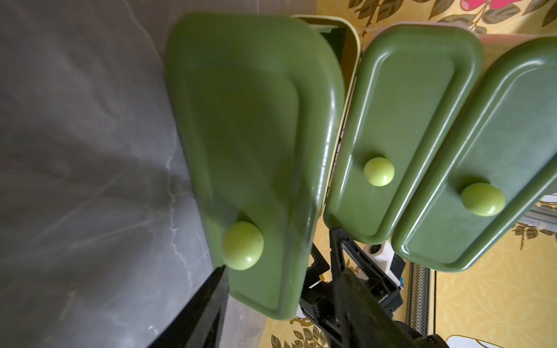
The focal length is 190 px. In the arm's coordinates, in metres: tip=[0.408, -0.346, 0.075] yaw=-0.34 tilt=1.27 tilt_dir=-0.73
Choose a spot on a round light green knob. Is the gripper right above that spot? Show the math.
Round light green knob: pixel (242, 245)
Spot straight below the gripper: (242, 263)
Gap right in the image ≈ 0.006 m
Gap up in the image ≈ 0.007 m
Image right, in the arm's axes = (cos(yaw), sin(yaw)) = (cos(-0.34), sin(-0.34)) = (0.943, -0.333)
Image up, in the arm's axes = (-sin(yaw), cos(yaw)) = (0.333, 0.943)
Move = gap right * image right + gap up * image up = 0.006 * (0.943, -0.333) + 0.007 * (0.333, 0.943) = (0.008, 0.005) m
Goal = tip + move = (0.408, -0.346) + (0.008, 0.005) = (0.416, -0.341) m
Length of the move = sqrt(0.008^2 + 0.005^2) = 0.009 m
Lined up (within 0.02 m)? 0.009 < 0.02, so yes
